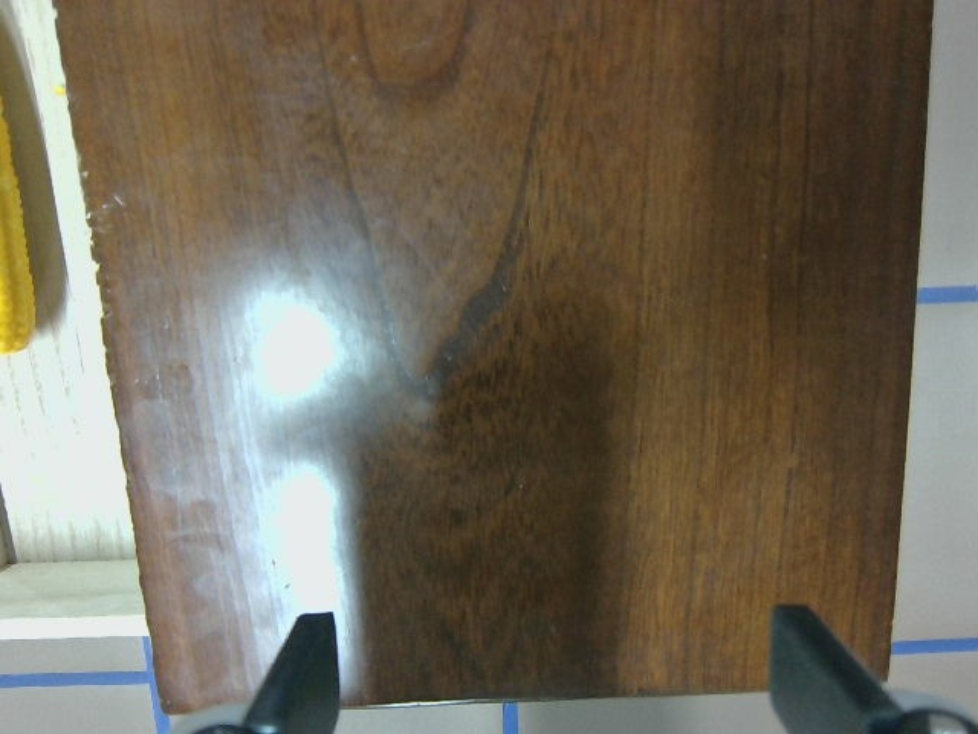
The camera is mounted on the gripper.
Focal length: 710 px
Please tell me the depth of the corn as seen from the camera.
Answer: 28.7 centimetres.
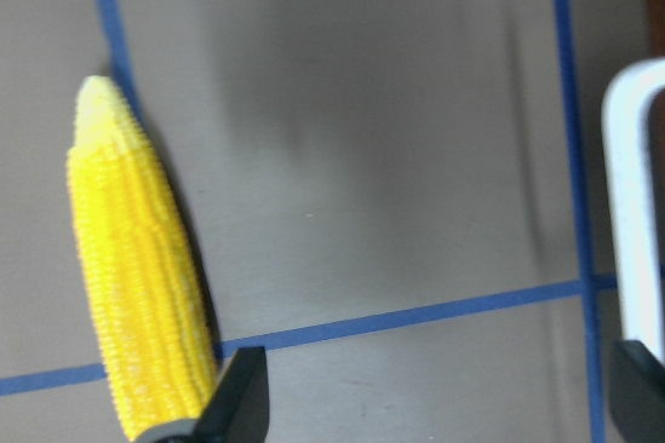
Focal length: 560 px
Please tell me the depth of the corn as seen from the camera.
Answer: 27.2 centimetres.
